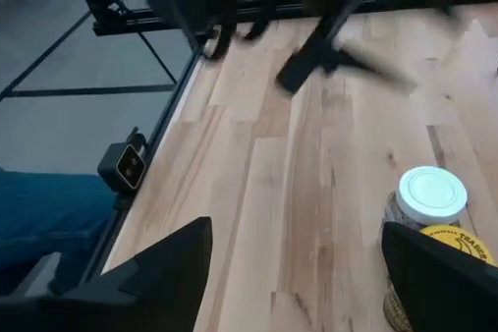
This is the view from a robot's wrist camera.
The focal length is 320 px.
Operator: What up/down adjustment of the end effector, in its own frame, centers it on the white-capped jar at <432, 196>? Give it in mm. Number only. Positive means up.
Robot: -32
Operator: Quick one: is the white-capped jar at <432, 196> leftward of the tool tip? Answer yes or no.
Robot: no
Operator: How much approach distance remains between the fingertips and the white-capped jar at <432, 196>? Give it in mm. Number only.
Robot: 105
